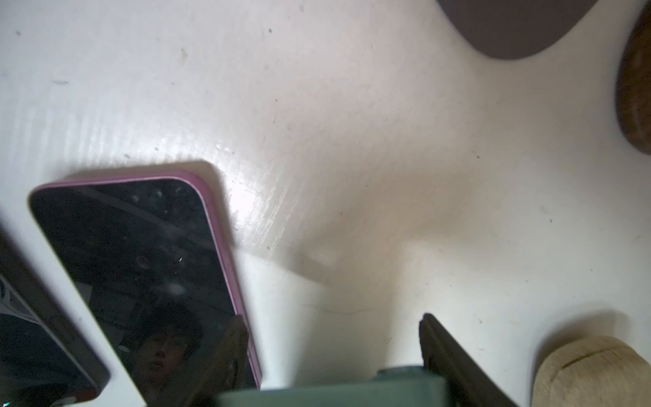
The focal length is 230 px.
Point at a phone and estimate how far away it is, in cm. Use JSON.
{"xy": [134, 235], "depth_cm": 10.2}
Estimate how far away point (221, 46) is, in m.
0.087
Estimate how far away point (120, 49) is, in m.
0.084
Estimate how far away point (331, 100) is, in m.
0.098
